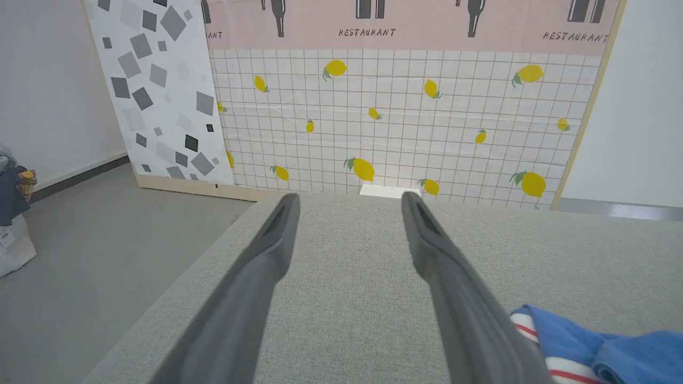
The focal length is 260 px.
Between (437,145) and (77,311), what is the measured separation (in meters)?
1.20

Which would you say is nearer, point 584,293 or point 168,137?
point 584,293

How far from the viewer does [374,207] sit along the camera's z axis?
441 mm

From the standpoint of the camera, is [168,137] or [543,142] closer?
[543,142]

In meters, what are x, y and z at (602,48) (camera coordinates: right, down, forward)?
(0.742, -0.377, 0.690)

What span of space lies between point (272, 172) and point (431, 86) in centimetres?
69.0

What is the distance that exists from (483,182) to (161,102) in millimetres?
1299

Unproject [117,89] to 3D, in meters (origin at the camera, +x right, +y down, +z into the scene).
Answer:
(-0.956, -0.395, 1.079)

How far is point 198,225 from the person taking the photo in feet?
3.38

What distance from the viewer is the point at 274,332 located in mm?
240

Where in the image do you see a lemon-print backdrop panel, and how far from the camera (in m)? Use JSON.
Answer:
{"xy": [405, 123], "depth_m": 0.893}

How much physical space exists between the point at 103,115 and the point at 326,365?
1.85 metres

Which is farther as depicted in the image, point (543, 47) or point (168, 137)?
point (168, 137)

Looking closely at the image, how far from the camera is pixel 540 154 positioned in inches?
33.02

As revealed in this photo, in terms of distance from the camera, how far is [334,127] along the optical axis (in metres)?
0.95

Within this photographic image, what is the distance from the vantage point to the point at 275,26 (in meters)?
0.84

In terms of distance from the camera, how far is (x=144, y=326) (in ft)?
0.86

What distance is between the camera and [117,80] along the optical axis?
1.06 metres
